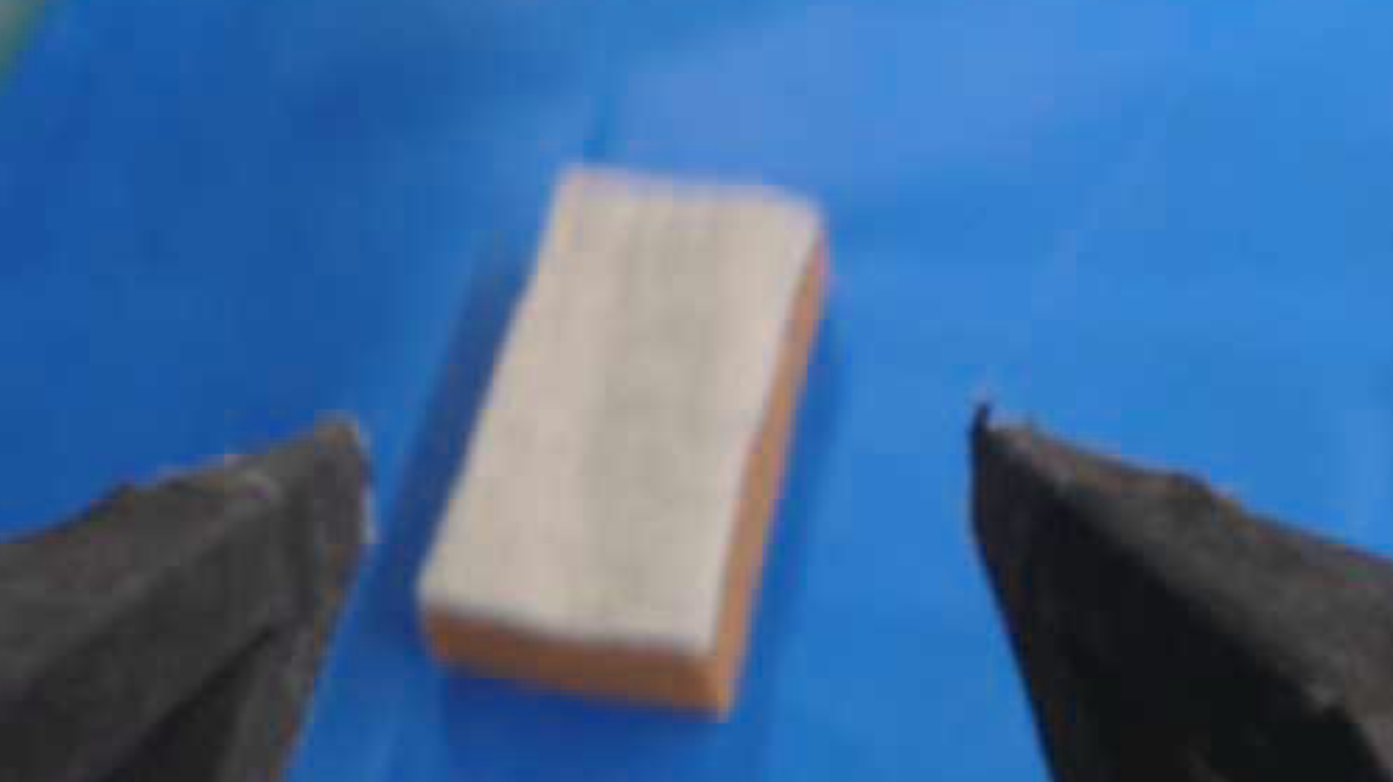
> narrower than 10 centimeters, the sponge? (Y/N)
Y.
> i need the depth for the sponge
33.4 centimeters.
